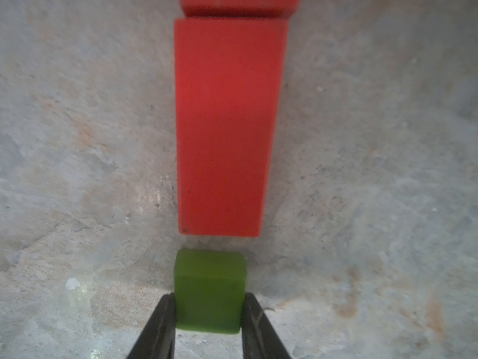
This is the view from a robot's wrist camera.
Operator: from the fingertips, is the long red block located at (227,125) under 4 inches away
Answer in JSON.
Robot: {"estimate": true}
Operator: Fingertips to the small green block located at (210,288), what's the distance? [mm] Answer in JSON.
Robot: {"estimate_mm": 13}
